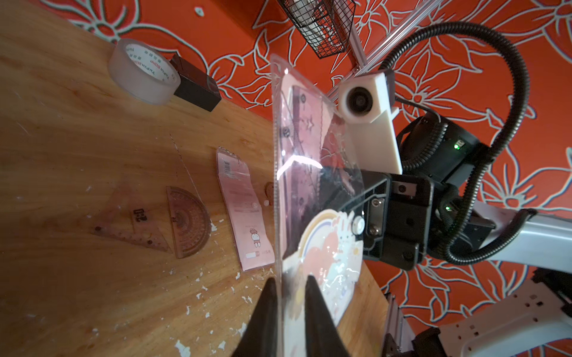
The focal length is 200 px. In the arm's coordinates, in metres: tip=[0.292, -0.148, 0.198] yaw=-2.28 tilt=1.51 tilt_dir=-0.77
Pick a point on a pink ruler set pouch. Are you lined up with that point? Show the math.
Pink ruler set pouch: pixel (255, 250)
Spot straight below the gripper: below the image
Offset right in the image: about 0.094 m
Offset up in the image: about 0.170 m
Image right, in the arm's axes = (cos(yaw), sin(yaw)) = (cos(-2.28), sin(-2.28)) = (-0.651, -0.759)
Image up, in the arm's axes = (-sin(yaw), cos(yaw)) = (0.759, -0.651)
Move = offset right * image right + offset up * image up = 0.094 * (-0.651, -0.759) + 0.170 * (0.759, -0.651) = (0.068, -0.182) m
New position = tip + move = (0.292, -0.148) + (0.068, -0.182) = (0.360, -0.330) m
Distance to move = sqrt(0.068^2 + (-0.182)^2) = 0.194 m
Lined up (within 0.02 m)? 0.194 >= 0.02, so no
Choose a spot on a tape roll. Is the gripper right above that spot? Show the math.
Tape roll: pixel (141, 72)
Spot straight below the gripper: below the image
Offset right in the image: about -0.205 m
Offset up in the image: about 0.294 m
Image right, in the arm's axes = (cos(yaw), sin(yaw)) = (cos(-2.28), sin(-2.28)) = (-0.651, -0.759)
Image up, in the arm's axes = (-sin(yaw), cos(yaw)) = (0.759, -0.651)
Move = offset right * image right + offset up * image up = -0.205 * (-0.651, -0.759) + 0.294 * (0.759, -0.651) = (0.357, -0.036) m
New position = tip + move = (0.292, -0.148) + (0.357, -0.036) = (0.649, -0.184) m
Distance to move = sqrt(0.357^2 + (-0.036)^2) = 0.359 m
Lined up (within 0.02 m)? 0.359 >= 0.02, so no
